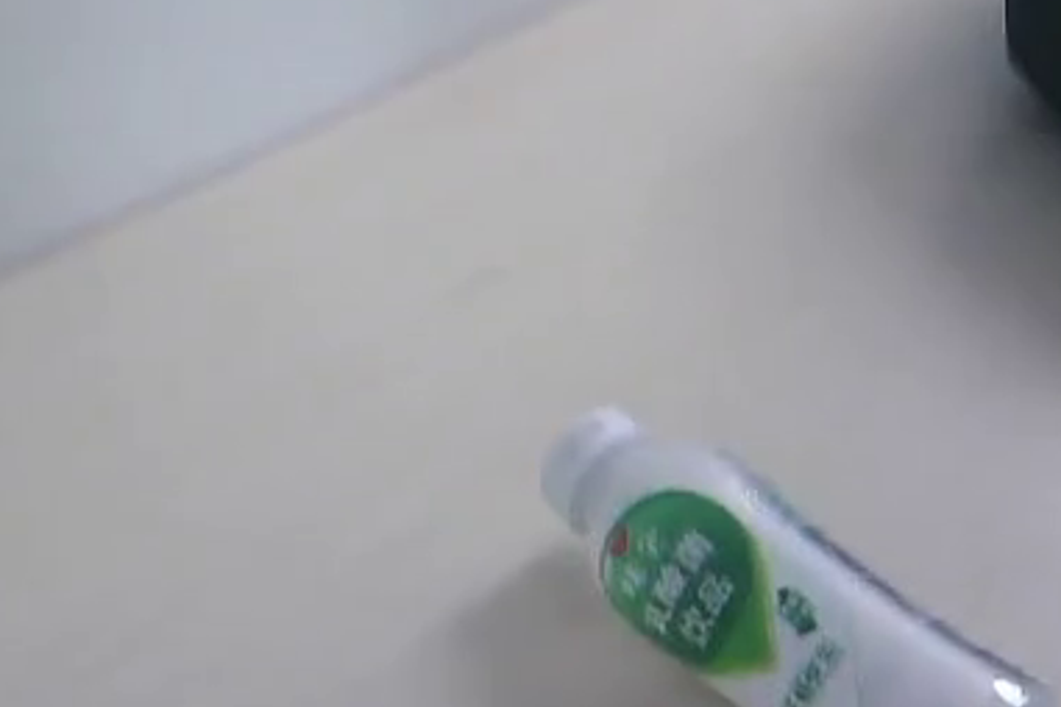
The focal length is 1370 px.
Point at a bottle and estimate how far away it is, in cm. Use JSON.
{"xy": [789, 636], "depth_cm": 39.0}
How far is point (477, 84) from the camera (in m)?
0.702
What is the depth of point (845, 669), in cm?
38.0
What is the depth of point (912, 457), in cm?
51.4
